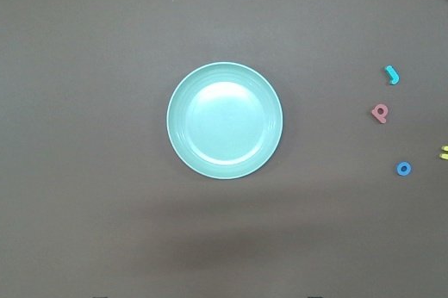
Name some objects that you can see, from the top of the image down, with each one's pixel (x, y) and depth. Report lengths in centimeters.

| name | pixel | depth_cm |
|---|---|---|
| pink letter | [380, 112] | 58.8 |
| mint green plate | [224, 119] | 58.4 |

